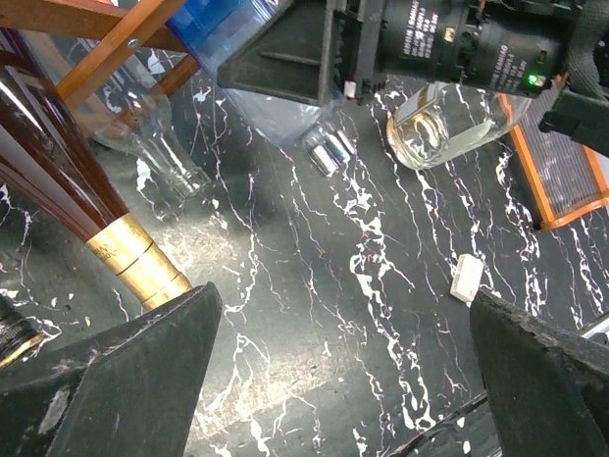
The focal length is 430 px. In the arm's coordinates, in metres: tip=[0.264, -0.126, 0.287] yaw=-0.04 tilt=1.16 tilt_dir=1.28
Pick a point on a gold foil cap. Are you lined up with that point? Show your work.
Gold foil cap: pixel (122, 245)
Spot straight below the gripper: (189, 315)
Offset right in the picture ≈ -0.065 m
Offset up in the picture ≈ 0.032 m
Picture right, in the arm's axes = (cos(yaw), sin(yaw)) = (cos(-0.04), sin(-0.04)) = (0.999, -0.040)
Picture up, in the arm's axes = (-sin(yaw), cos(yaw)) = (0.040, 0.999)
Move = offset right × picture right + offset up × picture up = -0.065 × (0.999, -0.040) + 0.032 × (0.040, 0.999) = (-0.064, 0.035) m
New position = tip + move = (0.264, -0.126) + (-0.064, 0.035) = (0.200, -0.091) m
Distance to move = √((-0.064)² + 0.035²) = 0.073 m
Lined up (within 0.02 m)? 0.073 ≥ 0.02, so no
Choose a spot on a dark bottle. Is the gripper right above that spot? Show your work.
Dark bottle: pixel (7, 122)
Spot straight below the gripper: (189, 315)
Offset right in the picture ≈ -0.124 m
Offset up in the picture ≈ 0.086 m
Picture right, in the arm's axes = (cos(yaw), sin(yaw)) = (cos(-0.04), sin(-0.04)) = (0.999, -0.040)
Picture up, in the arm's axes = (-sin(yaw), cos(yaw)) = (0.040, 0.999)
Move = offset right × picture right + offset up × picture up = -0.124 × (0.999, -0.040) + 0.086 × (0.040, 0.999) = (-0.120, 0.091) m
New position = tip + move = (0.264, -0.126) + (-0.120, 0.091) = (0.144, -0.035) m
Distance to move = √((-0.120)² + 0.091²) = 0.151 m
Lined up (within 0.02 m)? 0.151 ≥ 0.02, so no
